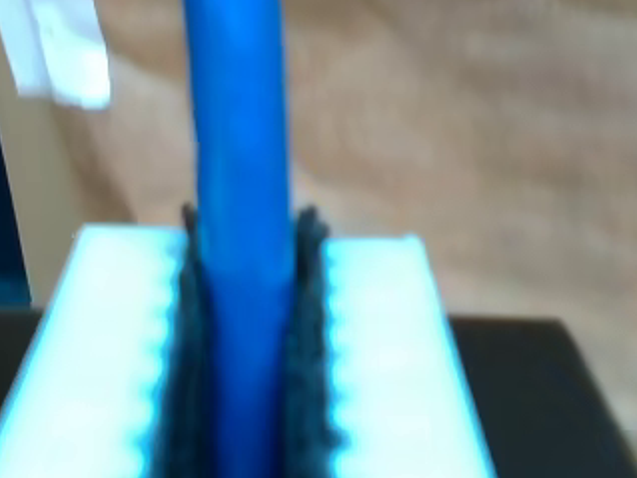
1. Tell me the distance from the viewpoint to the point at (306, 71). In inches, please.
20.3 inches.
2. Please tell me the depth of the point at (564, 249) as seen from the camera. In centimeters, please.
53.6 centimeters.
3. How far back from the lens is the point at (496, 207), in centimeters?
53.1 centimeters.
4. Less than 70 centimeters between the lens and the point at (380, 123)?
Yes.
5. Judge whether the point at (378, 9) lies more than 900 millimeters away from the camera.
No.
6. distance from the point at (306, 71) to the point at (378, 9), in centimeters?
4.4 centimeters.
